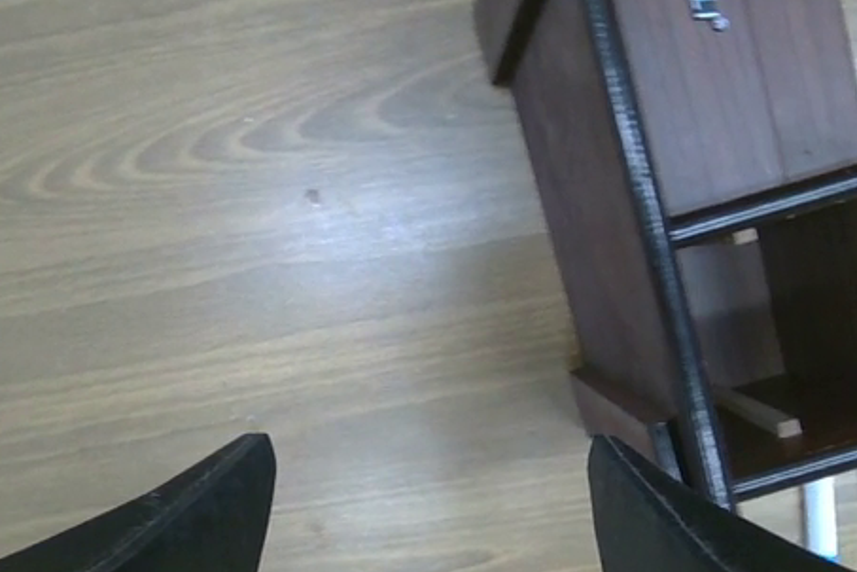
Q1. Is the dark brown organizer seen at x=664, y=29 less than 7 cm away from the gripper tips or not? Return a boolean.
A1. False

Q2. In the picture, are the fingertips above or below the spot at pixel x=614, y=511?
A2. Above

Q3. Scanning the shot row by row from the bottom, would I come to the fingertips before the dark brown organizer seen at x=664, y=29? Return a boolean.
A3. True

